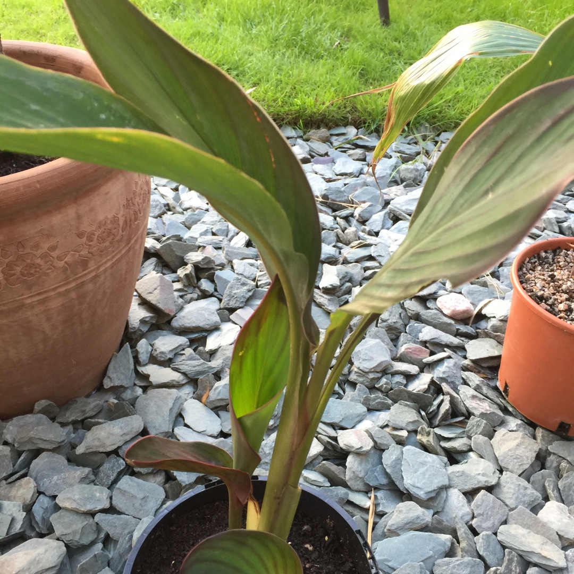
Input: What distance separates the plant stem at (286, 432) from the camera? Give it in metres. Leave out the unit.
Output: 0.884
